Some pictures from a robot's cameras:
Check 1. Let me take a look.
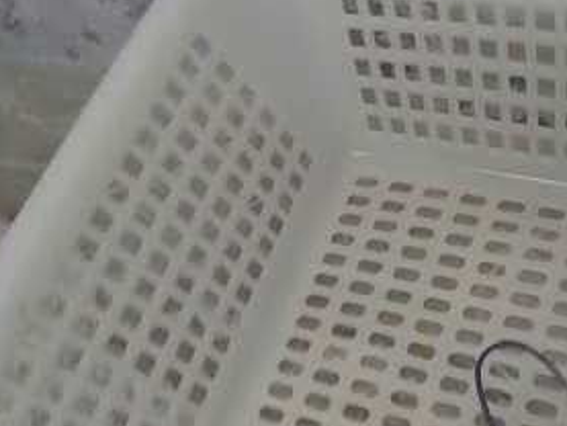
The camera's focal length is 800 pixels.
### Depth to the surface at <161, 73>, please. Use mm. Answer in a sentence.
The surface at <161, 73> appears at a camera distance of 273 mm.

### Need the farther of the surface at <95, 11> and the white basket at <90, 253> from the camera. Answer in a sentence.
Of the surface at <95, 11> and the white basket at <90, 253>, the one with the larger depth is the surface at <95, 11>.

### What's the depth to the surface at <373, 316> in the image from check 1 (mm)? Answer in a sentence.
From where the picture was taken, the surface at <373, 316> in the image from check 1 is about 303 mm away.

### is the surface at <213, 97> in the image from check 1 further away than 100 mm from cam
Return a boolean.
True

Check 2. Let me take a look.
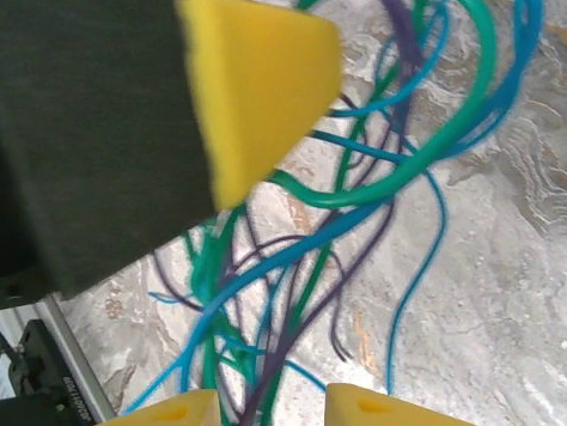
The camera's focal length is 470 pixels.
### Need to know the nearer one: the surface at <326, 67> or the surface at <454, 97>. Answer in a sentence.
Of the two, the surface at <326, 67> and the surface at <454, 97>, the one nearest the camera is the surface at <326, 67>.

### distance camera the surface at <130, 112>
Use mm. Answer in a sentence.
From where the picture was taken, the surface at <130, 112> is about 70 mm away.

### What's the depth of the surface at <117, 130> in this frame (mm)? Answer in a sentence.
Seen from the camera, the surface at <117, 130> lies at a depth of 71 mm.

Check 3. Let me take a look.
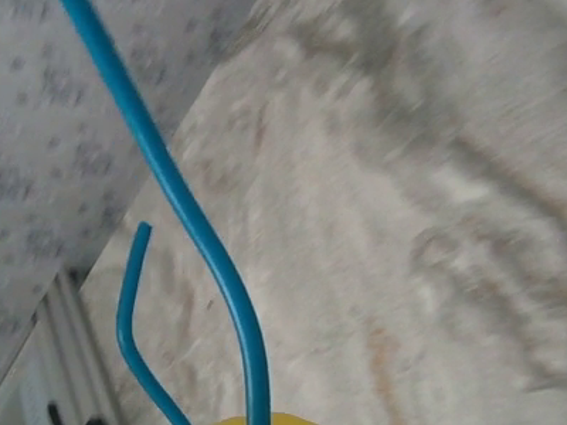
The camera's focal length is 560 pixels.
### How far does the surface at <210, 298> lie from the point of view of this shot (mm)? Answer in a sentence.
From the lens, the surface at <210, 298> is about 426 mm away.

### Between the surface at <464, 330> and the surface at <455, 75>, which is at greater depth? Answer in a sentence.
Of the surface at <464, 330> and the surface at <455, 75>, the one with the larger depth is the surface at <455, 75>.

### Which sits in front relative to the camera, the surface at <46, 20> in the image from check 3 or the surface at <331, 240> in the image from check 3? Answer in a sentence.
In the depth comparison of the surface at <46, 20> in the image from check 3 and the surface at <331, 240> in the image from check 3, the closer one is the surface at <331, 240> in the image from check 3.

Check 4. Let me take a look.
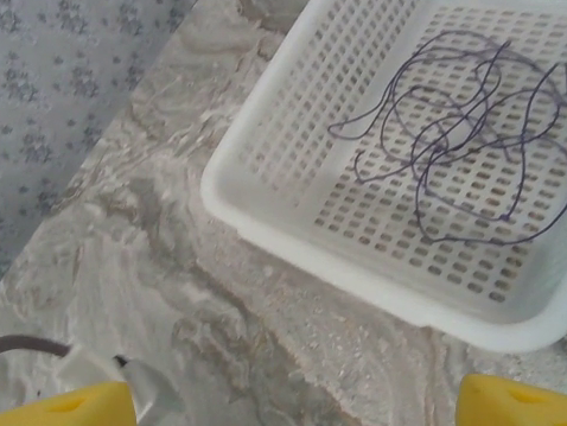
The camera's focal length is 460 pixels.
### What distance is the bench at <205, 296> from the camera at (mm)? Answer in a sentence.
Relative to the camera, the bench at <205, 296> sits at a depth of 441 mm.

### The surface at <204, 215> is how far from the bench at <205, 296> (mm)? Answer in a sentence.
The direct distance between the bench at <205, 296> and the surface at <204, 215> works out to 89 mm.

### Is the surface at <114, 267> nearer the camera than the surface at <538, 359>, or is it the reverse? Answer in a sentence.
Between the surface at <114, 267> and the surface at <538, 359>, the one more in the foreground is the surface at <538, 359>.

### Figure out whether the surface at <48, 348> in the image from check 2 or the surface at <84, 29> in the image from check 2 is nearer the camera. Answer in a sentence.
The nearer to the camera, of the surface at <84, 29> in the image from check 2 and the surface at <48, 348> in the image from check 2, is the surface at <84, 29> in the image from check 2.

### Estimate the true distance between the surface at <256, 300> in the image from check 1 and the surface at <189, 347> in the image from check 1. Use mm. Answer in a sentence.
The vector from the surface at <256, 300> in the image from check 1 to the surface at <189, 347> in the image from check 1 has a length of 36 mm.

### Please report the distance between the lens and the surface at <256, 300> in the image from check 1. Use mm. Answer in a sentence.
Along the camera's viewing axis, the surface at <256, 300> in the image from check 1 is 313 mm out.

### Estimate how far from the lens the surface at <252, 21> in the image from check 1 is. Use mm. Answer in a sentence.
The surface at <252, 21> in the image from check 1 sits 295 mm from the camera.

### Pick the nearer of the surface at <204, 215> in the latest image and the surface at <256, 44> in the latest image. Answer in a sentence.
From the camera's viewpoint, the closer of the surface at <204, 215> in the latest image and the surface at <256, 44> in the latest image is the surface at <204, 215> in the latest image.

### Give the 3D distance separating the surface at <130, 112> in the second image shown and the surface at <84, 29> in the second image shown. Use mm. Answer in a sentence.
In the real scene, the surface at <130, 112> in the second image shown and the surface at <84, 29> in the second image shown are separated by 13 mm, point to point.

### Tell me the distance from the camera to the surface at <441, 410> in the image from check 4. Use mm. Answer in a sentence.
The surface at <441, 410> in the image from check 4 is at a depth of 308 mm.

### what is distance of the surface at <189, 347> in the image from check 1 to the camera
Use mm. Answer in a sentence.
The distance between the lens and the surface at <189, 347> in the image from check 1 is 290 mm.

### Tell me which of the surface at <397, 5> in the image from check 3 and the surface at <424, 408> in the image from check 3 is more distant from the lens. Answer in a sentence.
Of the surface at <397, 5> in the image from check 3 and the surface at <424, 408> in the image from check 3, the more distant from the viewpoint is the surface at <397, 5> in the image from check 3.

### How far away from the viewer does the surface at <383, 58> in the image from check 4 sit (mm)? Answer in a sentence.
The distance from the camera to the surface at <383, 58> in the image from check 4 is 442 mm.

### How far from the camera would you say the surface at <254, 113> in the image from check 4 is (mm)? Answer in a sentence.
The distance between the lens and the surface at <254, 113> in the image from check 4 is 366 mm.

